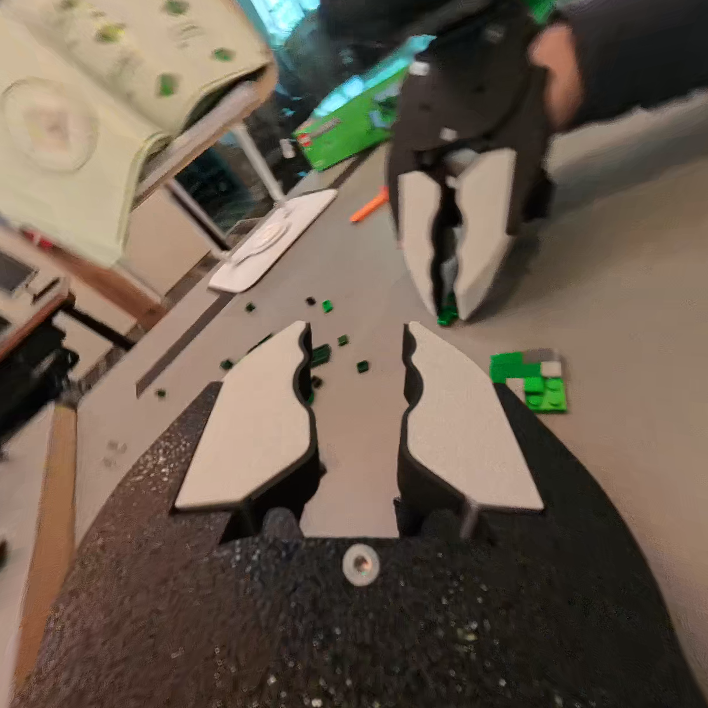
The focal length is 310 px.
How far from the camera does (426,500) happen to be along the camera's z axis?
7.2 centimetres

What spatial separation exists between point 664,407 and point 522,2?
19.0 cm

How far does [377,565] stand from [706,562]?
0.120 m

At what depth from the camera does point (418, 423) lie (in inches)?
3.14

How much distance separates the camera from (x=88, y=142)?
12.48 inches

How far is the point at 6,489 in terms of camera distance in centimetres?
37.4

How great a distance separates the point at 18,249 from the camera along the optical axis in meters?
2.630

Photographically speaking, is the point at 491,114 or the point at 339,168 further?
the point at 339,168

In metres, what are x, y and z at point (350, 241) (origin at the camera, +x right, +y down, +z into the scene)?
(-0.003, -0.133, 0.363)

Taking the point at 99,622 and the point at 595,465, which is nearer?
the point at 99,622

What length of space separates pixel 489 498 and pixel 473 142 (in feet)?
0.586

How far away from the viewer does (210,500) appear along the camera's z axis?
63 mm

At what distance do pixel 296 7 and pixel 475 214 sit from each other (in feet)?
19.468

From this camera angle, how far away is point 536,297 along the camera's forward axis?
0.187 meters

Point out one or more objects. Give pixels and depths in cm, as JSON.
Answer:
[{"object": "table", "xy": [610, 256], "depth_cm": 17.7}]

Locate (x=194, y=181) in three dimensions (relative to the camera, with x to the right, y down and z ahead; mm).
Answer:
(-1765, -1930, 3464)

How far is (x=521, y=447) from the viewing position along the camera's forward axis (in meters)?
0.074

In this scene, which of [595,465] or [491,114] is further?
[491,114]
